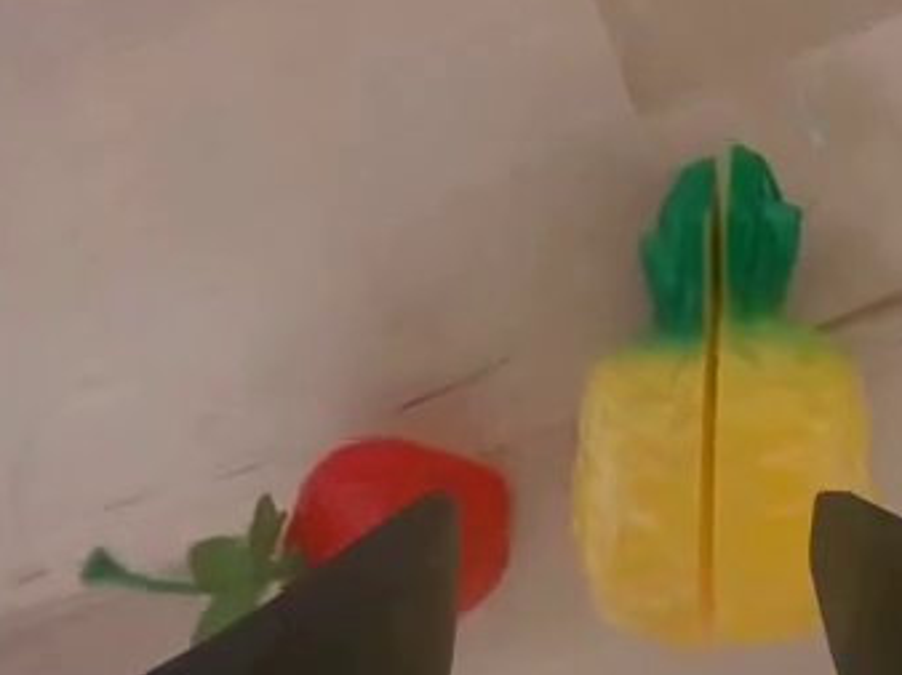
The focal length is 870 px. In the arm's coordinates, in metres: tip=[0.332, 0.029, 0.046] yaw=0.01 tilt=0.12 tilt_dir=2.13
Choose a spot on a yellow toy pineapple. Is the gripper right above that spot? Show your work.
Yellow toy pineapple: pixel (716, 462)
Spot straight below the gripper: (644, 458)
Offset right in the picture ≈ 0.011 m
Offset up in the picture ≈ 0.000 m
Picture right, in the arm's axes = (cos(yaw), sin(yaw)) = (cos(0.01), sin(0.01)) = (1.000, 0.010)
Picture up, in the arm's axes = (-sin(yaw), cos(yaw)) = (-0.010, 1.000)
Move = offset right · picture right + offset up · picture up = 0.011 · (1.000, 0.010) + 0.000 · (-0.010, 1.000) = (0.011, 0.000) m
New position = tip + move = (0.332, 0.029) + (0.011, 0.000) = (0.343, 0.029) m
Distance to move = √(0.011² + 0.000²) = 0.011 m
Lined up (within 0.02 m)? 0.011 < 0.02, so yes
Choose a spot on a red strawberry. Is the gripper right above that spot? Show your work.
Red strawberry: pixel (372, 478)
Spot straight below the gripper: (644, 458)
Offset right in the picture ≈ -0.045 m
Offset up in the picture ≈ -0.010 m
Picture right, in the arm's axes = (cos(yaw), sin(yaw)) = (cos(0.01), sin(0.01)) = (1.000, 0.010)
Picture up, in the arm's axes = (-sin(yaw), cos(yaw)) = (-0.010, 1.000)
Move = offset right · picture right + offset up · picture up = -0.045 · (1.000, 0.010) + (-0.010) · (-0.010, 1.000) = (-0.045, -0.010) m
New position = tip + move = (0.332, 0.029) + (-0.045, -0.010) = (0.287, 0.019) m
Distance to move = √((-0.045)² + (-0.010)²) = 0.046 m
Lined up (within 0.02 m)? 0.046 ≥ 0.02, so no
